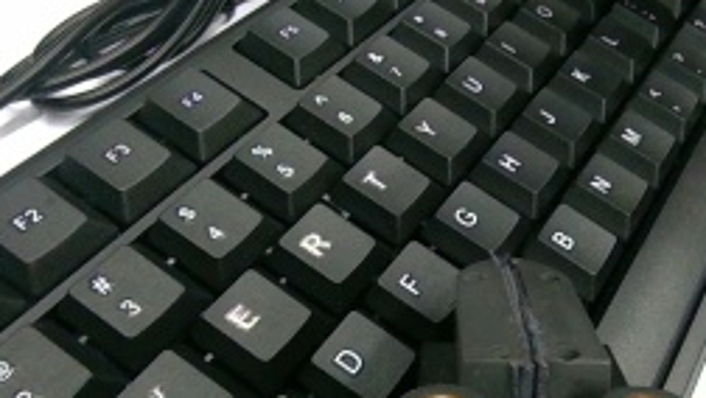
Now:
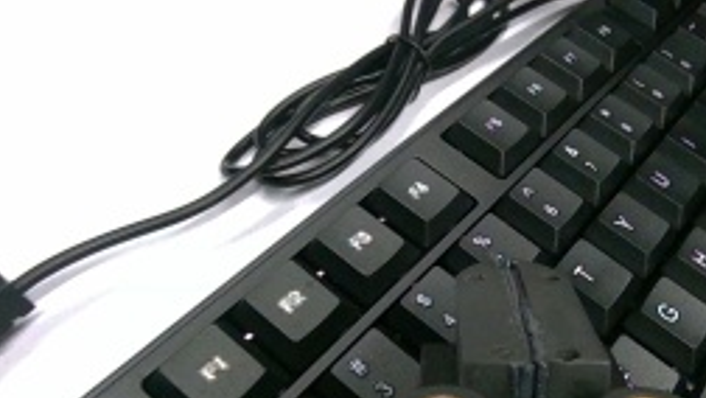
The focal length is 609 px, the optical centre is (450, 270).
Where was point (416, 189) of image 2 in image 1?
[190, 99]
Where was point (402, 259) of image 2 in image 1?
[167, 172]
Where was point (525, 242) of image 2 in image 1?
[311, 150]
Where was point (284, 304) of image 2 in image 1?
[19, 222]
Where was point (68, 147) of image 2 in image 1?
out of view
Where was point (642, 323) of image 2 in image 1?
[437, 229]
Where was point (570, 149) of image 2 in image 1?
[374, 56]
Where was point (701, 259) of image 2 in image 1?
[510, 163]
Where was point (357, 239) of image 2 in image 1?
[114, 153]
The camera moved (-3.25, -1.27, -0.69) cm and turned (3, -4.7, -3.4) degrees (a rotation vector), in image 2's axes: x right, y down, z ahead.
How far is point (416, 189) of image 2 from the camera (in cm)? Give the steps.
In image 1: (190, 99)
Lens distortion: small
Without the rotation = (190, 99) rotated by (-3, 4.7, 3.4) degrees = (259, 125)
Parallax in x = 259 - 416 = -157 px
Pixels from centre = 259 - 450 = -191 px
Depth = (focal length * move right - pixels from centre * move ahead) / parallax = (609 * (-3.25) - (-191) * (-0.69)) / (-157) = (-1979.25 - 131.79) / (-157) = -2111.04 / (-157) = 13.4 cm
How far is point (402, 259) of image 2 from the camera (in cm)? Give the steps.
In image 1: (167, 172)
Lens distortion: small
Without the rotation = (167, 172) rotated by (-3, 4.7, 3.4) degrees = (233, 193)
Parallax in x = 233 - 402 = -169 px
Pixels from centre = 233 - 450 = -217 px
Depth = (focal length * move right - pixels from centre * move ahead) / parallax = (609 * (-3.25) - (-217) * (-0.69)) / (-169) = (-1979.25 - 149.73) / (-169) = -2128.98 / (-169) = 12.6 cm
